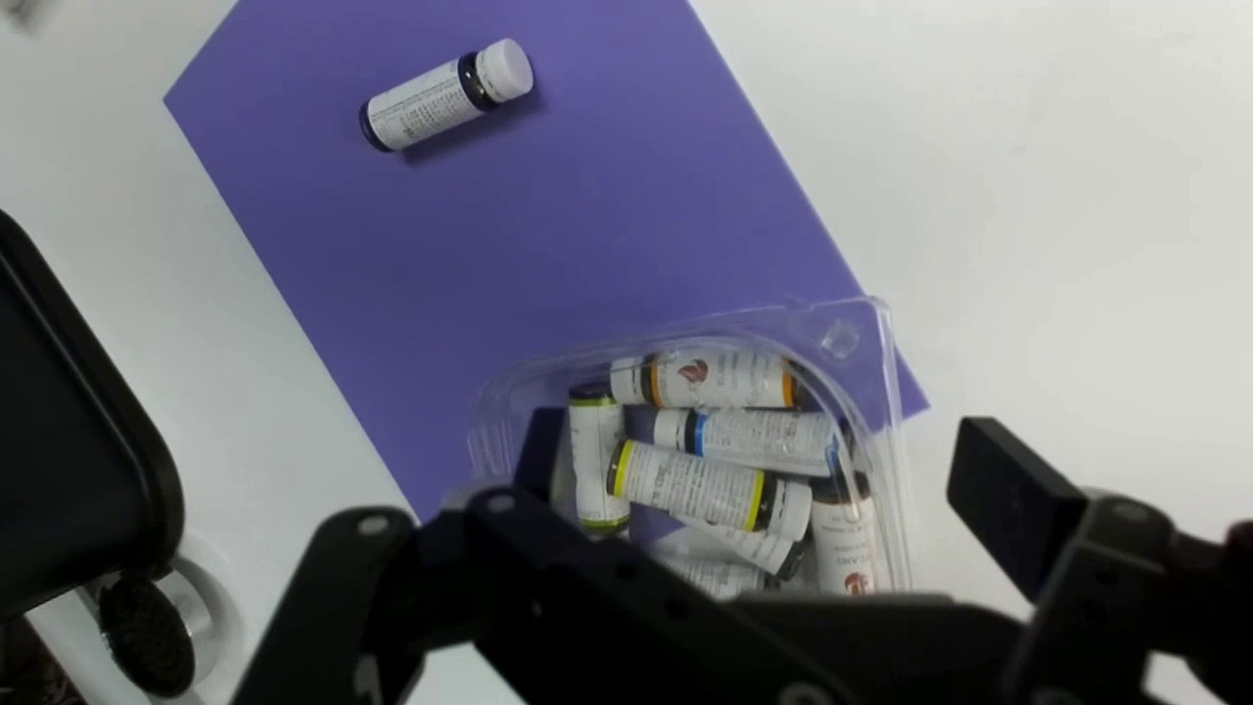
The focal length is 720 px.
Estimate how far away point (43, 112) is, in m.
0.430
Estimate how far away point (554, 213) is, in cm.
32.0
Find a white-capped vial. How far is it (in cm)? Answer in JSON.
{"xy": [463, 89], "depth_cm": 29.5}
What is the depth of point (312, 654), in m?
0.084
